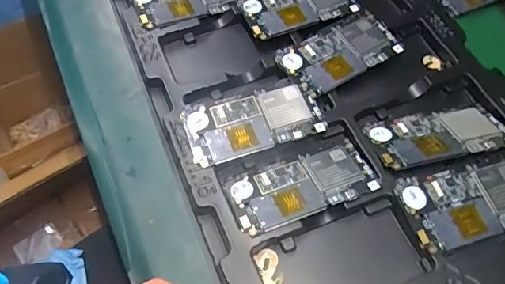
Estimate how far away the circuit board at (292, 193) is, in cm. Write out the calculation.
Edges: (234, 210), (366, 161)
True size ≈ 12.2 cm
Size in the image = √((366 − 234)² + (210 − 161)²) = 141 px
Focal length ≈ 450 px
Depth = focal length × true size / size in the image = 450 × 12.2 / 141 = 38.9 cm
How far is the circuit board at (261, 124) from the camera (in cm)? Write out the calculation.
Edges: (187, 142), (317, 104)
True size ≈ 12.6 cm
Size in the image = √((317 − 187)² + (142 − 104)²) = 135 px
Depth = focal length × true size / size in the image = 450 × 12.6 / 135 = 42.0 cm
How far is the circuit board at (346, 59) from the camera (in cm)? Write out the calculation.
Edges: (289, 74), (386, 28)
True size ≈ 11.1 cm
Size in the image = √((386 − 289)² + (74 − 28)²) = 107 px
Depth = focal length × true size / size in the image = 450 × 11.1 / 107 = 46.7 cm
